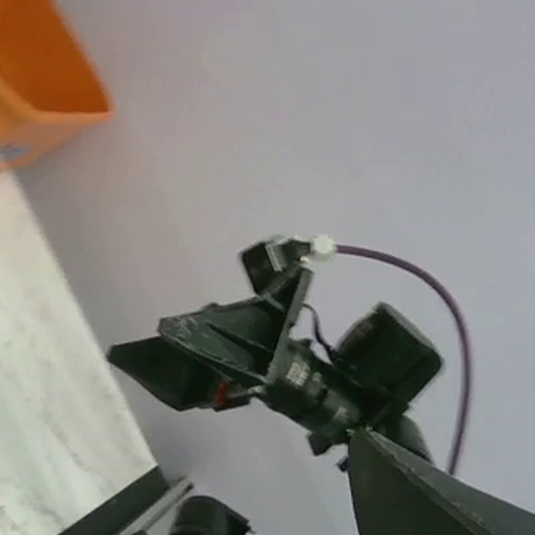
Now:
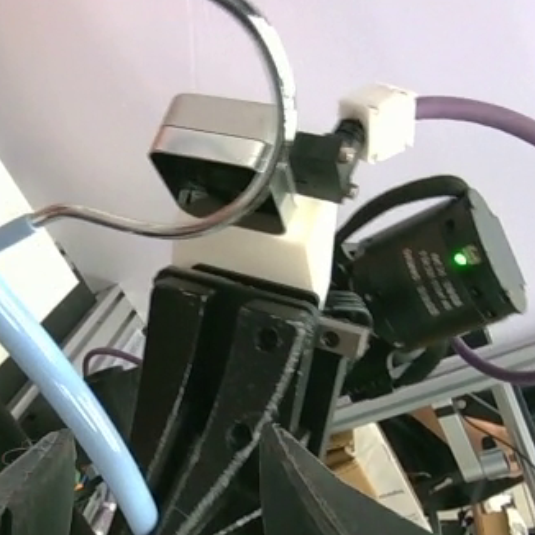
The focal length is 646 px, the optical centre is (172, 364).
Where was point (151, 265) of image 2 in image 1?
[225, 453]
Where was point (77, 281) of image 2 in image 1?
[155, 465]
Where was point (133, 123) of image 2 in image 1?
hidden
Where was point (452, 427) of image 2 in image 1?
out of view
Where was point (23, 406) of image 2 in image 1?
out of view
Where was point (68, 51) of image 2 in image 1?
[169, 277]
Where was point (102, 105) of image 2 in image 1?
hidden
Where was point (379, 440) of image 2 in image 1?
out of view
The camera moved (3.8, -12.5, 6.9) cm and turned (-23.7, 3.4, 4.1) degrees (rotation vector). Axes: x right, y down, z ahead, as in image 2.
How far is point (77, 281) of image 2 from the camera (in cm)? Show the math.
In image 1: (155, 465)
Lens distortion: small
Without the rotation = (155, 465) rotated by (23.7, -3.4, -4.1) degrees = (113, 196)
Disparity in y = 196 - 281 = -85 px
Pixels from centre = 196 - 364 = -168 px
Depth = (focal length * move down - pixels from centre * move ahead) / disparity = (646 * (-12.5) - (-168) * 6.9) / (-85) = (-8075 - (-1159.2)) / (-85) = -6915.8 / (-85) = 81.4 cm
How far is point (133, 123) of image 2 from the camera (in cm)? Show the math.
In image 1: hidden, so can't triangulate
Depth ≈ 72.8 cm
